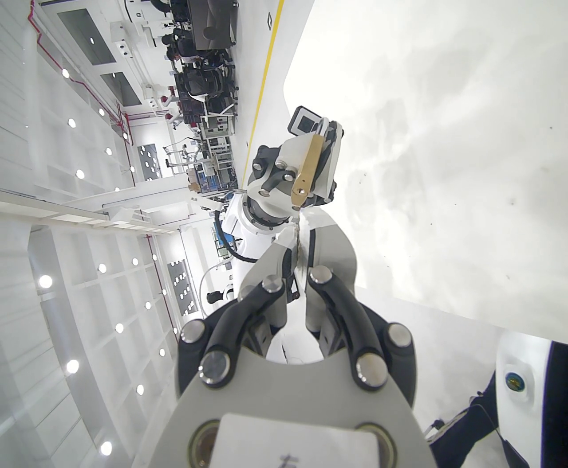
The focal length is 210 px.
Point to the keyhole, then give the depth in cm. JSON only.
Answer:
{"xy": [300, 191], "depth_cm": 15.2}

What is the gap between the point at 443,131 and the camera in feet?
0.82

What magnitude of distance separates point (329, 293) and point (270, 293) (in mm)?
23

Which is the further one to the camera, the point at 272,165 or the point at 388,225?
the point at 388,225

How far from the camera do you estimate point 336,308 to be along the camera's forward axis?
0.245 feet

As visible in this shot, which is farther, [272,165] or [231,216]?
[231,216]

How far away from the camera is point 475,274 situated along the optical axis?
10.27 inches

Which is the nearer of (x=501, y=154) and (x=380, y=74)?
(x=501, y=154)

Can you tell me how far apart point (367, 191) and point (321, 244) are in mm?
347

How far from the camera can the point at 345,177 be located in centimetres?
46.3

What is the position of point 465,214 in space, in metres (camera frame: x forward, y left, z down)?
(0.250, -0.217, -0.010)

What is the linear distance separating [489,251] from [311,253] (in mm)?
263

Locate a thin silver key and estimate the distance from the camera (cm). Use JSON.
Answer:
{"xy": [298, 238], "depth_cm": 11.7}

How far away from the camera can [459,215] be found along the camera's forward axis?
25.8 cm

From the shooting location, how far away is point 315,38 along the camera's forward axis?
16.51 inches

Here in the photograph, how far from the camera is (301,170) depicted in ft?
0.48

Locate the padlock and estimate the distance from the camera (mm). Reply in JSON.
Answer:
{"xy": [307, 165], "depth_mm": 142}

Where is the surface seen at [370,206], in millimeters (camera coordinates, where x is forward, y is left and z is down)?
(412, -164, -32)

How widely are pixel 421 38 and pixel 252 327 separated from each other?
354mm

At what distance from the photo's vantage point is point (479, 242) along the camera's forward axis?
9.57 inches
